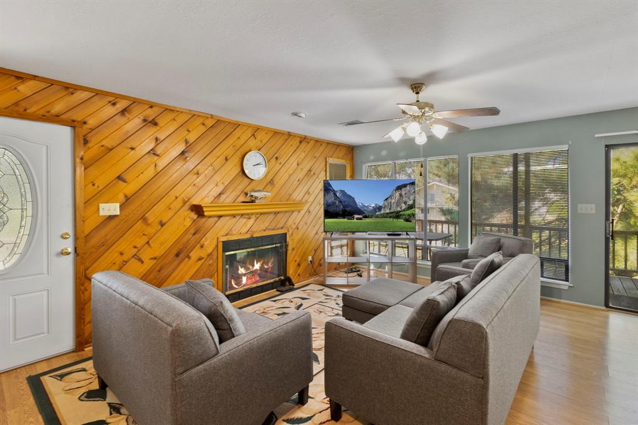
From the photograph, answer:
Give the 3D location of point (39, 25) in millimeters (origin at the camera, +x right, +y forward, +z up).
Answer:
(-1649, 1802, 1101)

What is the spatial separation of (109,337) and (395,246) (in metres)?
4.26

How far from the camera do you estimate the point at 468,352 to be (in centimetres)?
132

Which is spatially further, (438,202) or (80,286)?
(438,202)

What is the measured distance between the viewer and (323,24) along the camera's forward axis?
1826mm

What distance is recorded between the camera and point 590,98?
3232 mm

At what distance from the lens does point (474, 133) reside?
186 inches

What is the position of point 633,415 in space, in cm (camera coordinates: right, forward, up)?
(202, 197, -131)

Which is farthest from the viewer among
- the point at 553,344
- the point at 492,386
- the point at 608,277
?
the point at 608,277

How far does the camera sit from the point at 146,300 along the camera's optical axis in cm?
161

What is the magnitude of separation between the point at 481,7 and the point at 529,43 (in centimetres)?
65

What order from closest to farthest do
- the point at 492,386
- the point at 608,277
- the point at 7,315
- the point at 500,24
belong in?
the point at 492,386 → the point at 500,24 → the point at 7,315 → the point at 608,277

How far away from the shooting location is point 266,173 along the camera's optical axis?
443 centimetres

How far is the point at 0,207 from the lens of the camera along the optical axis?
2.44m

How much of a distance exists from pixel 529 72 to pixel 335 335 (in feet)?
8.55

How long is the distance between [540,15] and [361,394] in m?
2.37

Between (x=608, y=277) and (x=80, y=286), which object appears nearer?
(x=80, y=286)

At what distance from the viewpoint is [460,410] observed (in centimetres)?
134

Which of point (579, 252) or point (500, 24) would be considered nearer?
point (500, 24)

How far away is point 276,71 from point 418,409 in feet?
8.13

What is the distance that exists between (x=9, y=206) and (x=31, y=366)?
133cm

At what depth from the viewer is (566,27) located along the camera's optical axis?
1857 millimetres

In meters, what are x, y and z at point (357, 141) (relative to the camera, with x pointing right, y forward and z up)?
(0.72, 5.63, 1.32)
